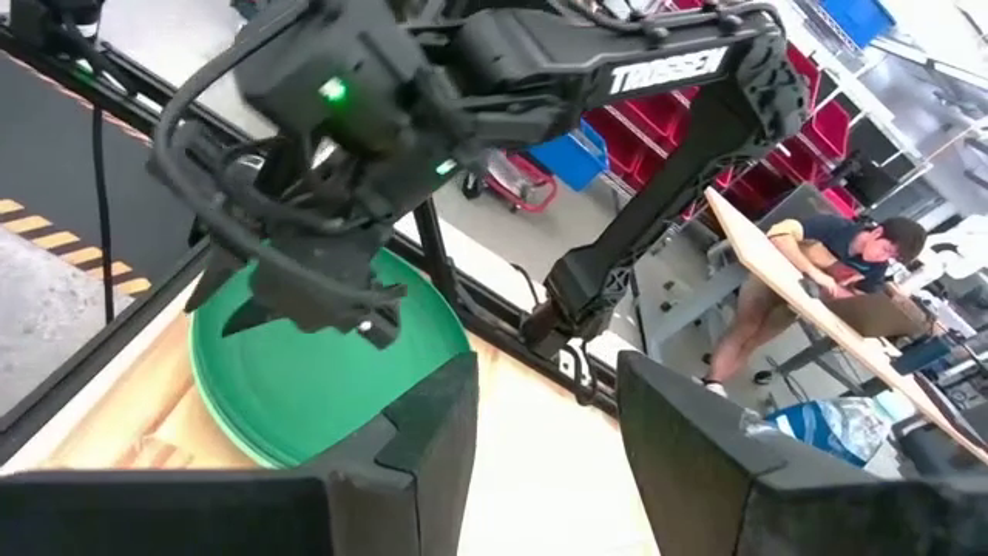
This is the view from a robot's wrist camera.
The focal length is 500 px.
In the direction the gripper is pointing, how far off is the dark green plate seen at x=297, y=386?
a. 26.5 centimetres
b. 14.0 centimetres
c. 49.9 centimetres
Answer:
a. 26.5 centimetres
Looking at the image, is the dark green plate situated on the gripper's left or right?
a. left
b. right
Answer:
a. left
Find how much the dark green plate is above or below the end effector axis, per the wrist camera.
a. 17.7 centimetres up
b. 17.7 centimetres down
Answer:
b. 17.7 centimetres down
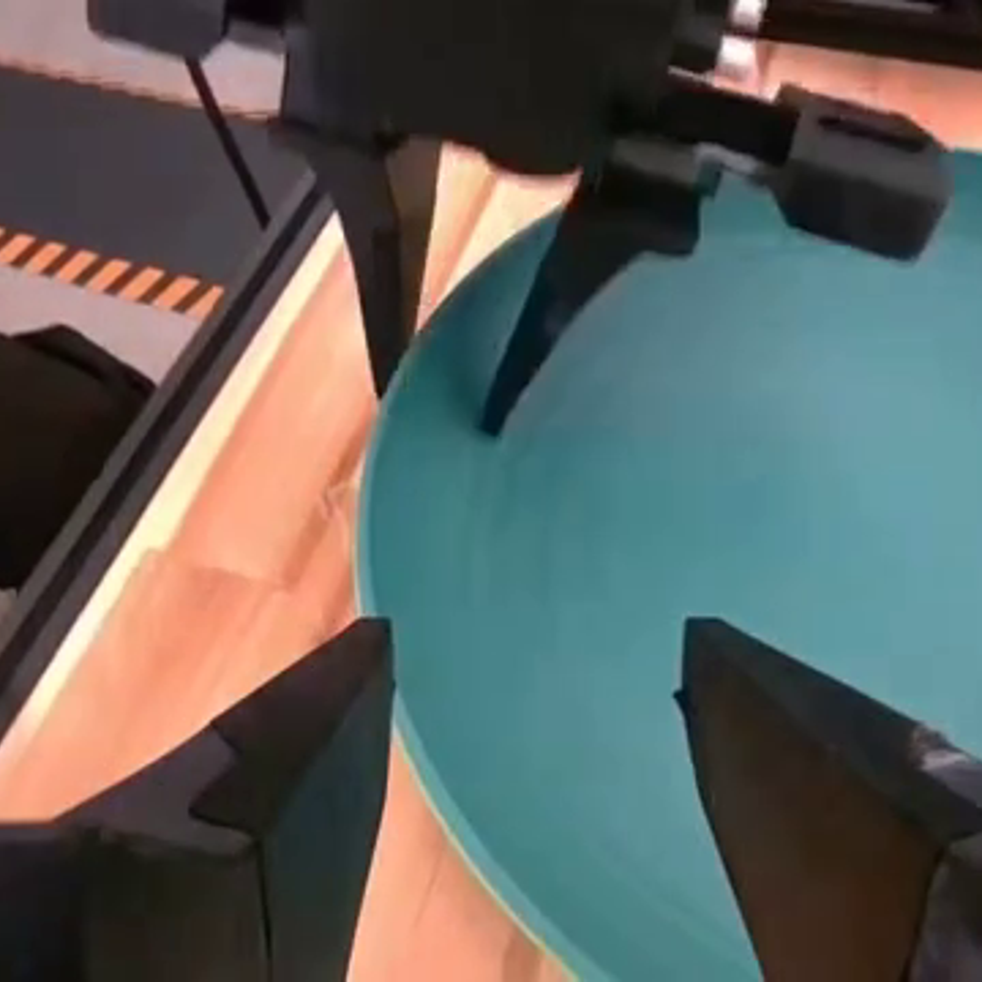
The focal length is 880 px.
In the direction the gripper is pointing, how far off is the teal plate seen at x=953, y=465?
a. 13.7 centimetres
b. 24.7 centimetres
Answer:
a. 13.7 centimetres
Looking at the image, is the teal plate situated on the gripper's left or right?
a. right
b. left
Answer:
a. right
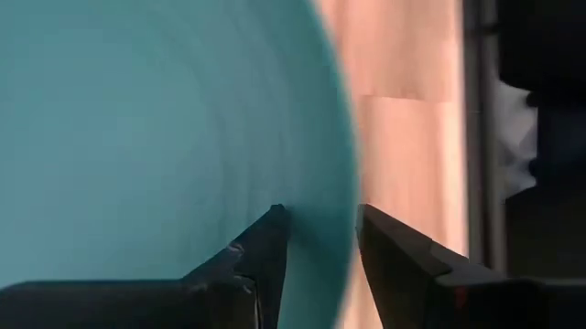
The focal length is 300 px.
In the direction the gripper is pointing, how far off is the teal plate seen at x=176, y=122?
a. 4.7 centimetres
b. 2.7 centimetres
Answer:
b. 2.7 centimetres
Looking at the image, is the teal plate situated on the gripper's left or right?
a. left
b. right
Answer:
a. left
